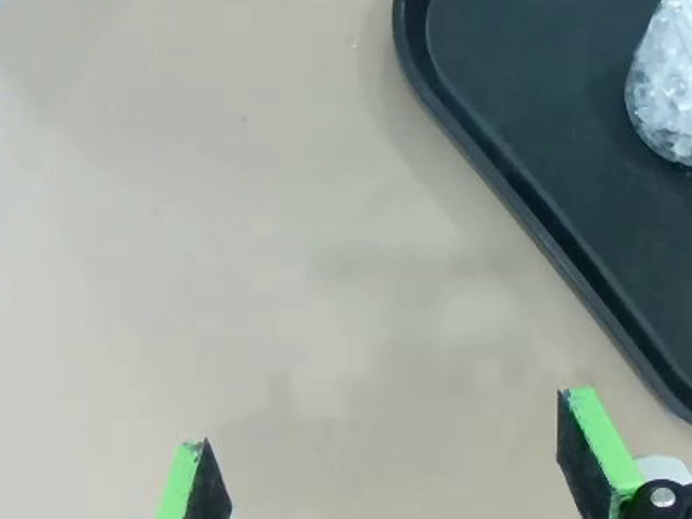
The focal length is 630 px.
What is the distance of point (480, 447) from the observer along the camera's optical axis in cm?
24.3

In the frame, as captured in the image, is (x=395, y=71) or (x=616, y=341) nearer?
(x=616, y=341)

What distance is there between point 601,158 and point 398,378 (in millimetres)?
124

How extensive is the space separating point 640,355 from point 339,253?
5.13 inches

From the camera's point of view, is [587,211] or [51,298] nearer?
[587,211]

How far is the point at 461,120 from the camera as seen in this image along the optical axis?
9.93 inches

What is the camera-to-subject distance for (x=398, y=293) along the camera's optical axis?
25.3 centimetres

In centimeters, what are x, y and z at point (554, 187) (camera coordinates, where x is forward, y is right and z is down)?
(24.6, 8.5, -2.9)

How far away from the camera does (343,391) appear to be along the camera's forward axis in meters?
0.253

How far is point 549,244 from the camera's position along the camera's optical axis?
24.0 centimetres

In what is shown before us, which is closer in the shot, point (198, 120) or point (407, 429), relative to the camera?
point (407, 429)

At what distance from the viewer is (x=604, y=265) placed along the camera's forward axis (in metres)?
0.241

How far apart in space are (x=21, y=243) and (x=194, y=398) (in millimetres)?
117

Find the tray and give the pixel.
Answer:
[533, 156]

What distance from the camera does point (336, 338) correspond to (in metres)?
0.255

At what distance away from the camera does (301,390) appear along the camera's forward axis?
25.5 cm

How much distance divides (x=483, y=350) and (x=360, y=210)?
7.6 cm

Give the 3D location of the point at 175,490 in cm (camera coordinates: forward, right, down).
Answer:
(11.7, -3.4, 4.6)
